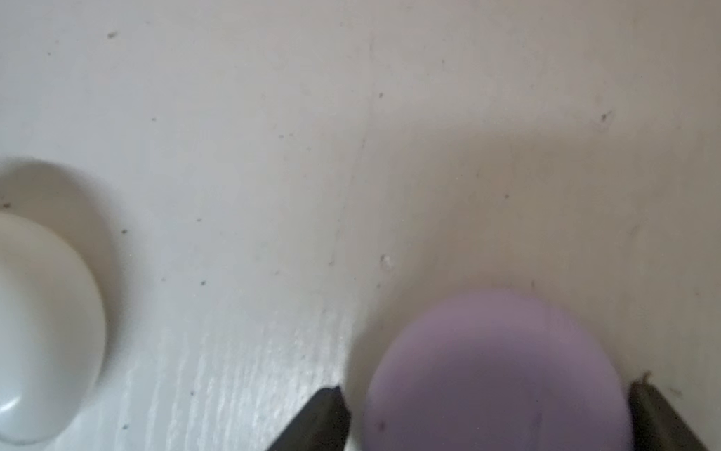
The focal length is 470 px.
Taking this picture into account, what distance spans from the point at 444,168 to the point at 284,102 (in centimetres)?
3.6

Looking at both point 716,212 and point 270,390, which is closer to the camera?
point 716,212

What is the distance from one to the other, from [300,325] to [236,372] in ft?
0.056

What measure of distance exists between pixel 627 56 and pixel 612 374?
0.058 metres

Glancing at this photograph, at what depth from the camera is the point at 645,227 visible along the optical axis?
0.087 m

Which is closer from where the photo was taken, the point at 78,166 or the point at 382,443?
the point at 382,443

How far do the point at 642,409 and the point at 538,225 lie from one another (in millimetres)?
37

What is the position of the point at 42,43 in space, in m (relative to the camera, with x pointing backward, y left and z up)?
(-0.118, 0.066, 0.038)

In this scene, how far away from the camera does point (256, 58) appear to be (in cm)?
10.5

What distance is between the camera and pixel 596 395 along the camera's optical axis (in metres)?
0.080

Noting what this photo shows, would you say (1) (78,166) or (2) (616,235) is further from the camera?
(1) (78,166)

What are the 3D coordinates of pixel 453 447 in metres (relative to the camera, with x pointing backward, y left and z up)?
(-0.084, -0.016, -0.034)

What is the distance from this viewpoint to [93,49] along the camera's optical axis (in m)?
0.115

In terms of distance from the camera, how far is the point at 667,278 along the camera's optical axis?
0.287ft

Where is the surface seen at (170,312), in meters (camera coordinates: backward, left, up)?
(-0.120, 0.038, -0.016)

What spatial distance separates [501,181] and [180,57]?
0.238 feet

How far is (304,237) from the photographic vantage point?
0.109m

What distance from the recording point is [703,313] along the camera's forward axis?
0.086 metres

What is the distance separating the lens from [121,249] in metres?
0.120

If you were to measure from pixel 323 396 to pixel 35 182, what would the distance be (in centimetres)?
7.8

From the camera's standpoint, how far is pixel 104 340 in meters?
0.120
